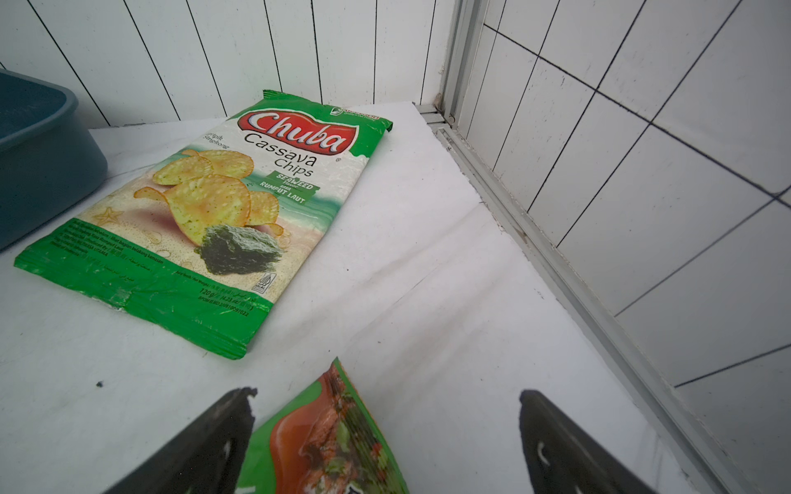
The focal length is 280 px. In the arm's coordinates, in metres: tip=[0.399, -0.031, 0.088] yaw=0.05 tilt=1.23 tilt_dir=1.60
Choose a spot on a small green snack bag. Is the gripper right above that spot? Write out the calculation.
Small green snack bag: at (325, 441)
Going straight down, the gripper lands at: (383, 440)
Gap right in the picture ≈ -0.027 m
Gap up in the picture ≈ -0.002 m
Picture right, in the arm's axes = (cos(yaw), sin(yaw)) = (cos(0.05), sin(0.05)) = (0.999, 0.050)
Picture up, in the arm's axes = (-sin(yaw), cos(yaw)) = (-0.050, 0.999)
Move = gap right × picture right + gap up × picture up = -0.027 × (0.999, 0.050) + (-0.002) × (-0.050, 0.999) = (-0.027, -0.003) m
Target = tip + move = (0.399, -0.031) + (-0.027, -0.003) = (0.372, -0.034) m
Distance to move = √((-0.027)² + (-0.003)²) = 0.027 m
Lined up (within 0.02 m)? 0.027 ≥ 0.02, so no
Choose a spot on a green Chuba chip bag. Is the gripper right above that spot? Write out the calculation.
Green Chuba chip bag: at (214, 214)
Going straight down, the gripper lands at: (383, 440)
Gap right in the picture ≈ -0.138 m
Gap up in the picture ≈ 0.141 m
Picture right, in the arm's axes = (cos(yaw), sin(yaw)) = (cos(0.05), sin(0.05)) = (0.999, 0.050)
Picture up, in the arm's axes = (-sin(yaw), cos(yaw)) = (-0.050, 0.999)
Move = gap right × picture right + gap up × picture up = -0.138 × (0.999, 0.050) + 0.141 × (-0.050, 0.999) = (-0.145, 0.134) m
Target = tip + move = (0.399, -0.031) + (-0.145, 0.134) = (0.254, 0.103) m
Distance to move = √((-0.145)² + 0.134²) = 0.197 m
Lined up (within 0.02 m)? 0.197 ≥ 0.02, so no
